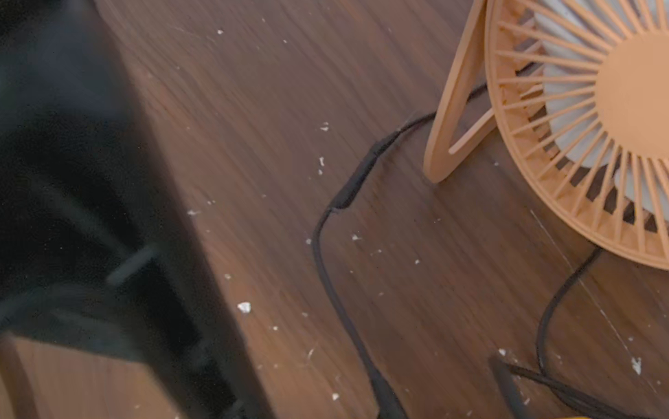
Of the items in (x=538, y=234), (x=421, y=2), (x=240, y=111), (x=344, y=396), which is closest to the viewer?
(x=344, y=396)

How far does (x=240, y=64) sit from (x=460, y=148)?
0.135m

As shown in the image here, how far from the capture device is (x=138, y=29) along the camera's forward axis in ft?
0.991

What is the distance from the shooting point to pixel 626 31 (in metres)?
0.127

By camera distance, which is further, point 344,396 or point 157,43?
point 157,43

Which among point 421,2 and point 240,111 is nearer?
point 240,111

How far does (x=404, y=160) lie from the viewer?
22.9 cm

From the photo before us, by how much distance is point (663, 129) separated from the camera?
0.418ft

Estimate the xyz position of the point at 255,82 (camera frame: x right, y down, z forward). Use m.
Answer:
(-0.039, -0.062, 0.270)

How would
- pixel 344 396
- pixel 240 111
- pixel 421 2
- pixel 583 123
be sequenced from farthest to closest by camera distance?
1. pixel 421 2
2. pixel 240 111
3. pixel 344 396
4. pixel 583 123

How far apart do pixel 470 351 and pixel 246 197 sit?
0.408 ft

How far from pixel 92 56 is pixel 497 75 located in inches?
5.87

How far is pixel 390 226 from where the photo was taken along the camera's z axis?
212 millimetres

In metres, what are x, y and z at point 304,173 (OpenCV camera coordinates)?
(-0.012, -0.015, 0.234)

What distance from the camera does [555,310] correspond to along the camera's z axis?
0.179 meters

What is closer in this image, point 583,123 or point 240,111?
point 583,123

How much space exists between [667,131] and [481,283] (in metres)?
0.090

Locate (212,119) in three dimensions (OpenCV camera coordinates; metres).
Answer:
(-0.059, -0.041, 0.260)

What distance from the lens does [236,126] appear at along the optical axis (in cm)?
25.6

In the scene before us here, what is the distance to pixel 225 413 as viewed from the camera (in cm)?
7.3

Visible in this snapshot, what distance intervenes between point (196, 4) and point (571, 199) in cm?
24.3

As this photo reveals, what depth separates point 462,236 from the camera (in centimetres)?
20.3

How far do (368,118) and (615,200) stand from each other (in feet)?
0.419
